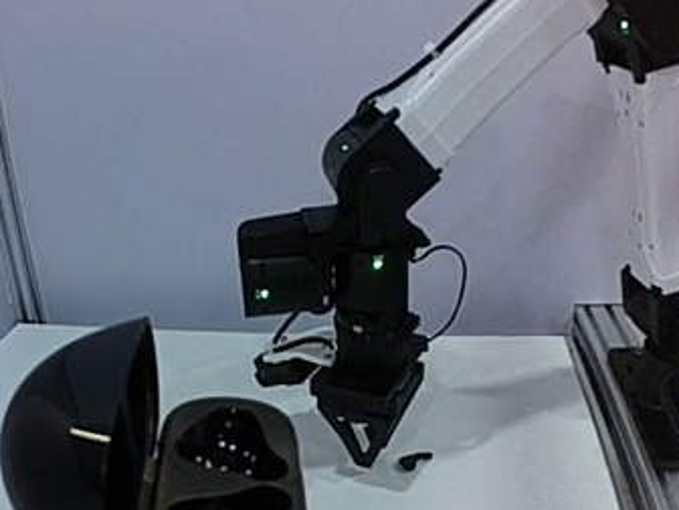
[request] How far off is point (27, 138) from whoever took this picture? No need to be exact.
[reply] About 32 inches.
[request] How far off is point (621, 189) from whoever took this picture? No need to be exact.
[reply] About 31 inches.
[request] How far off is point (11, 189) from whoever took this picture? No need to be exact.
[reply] About 33 inches.
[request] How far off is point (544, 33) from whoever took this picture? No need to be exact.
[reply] About 18 inches.
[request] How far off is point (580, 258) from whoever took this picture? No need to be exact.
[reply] About 32 inches.
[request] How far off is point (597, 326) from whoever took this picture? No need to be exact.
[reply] About 31 inches.
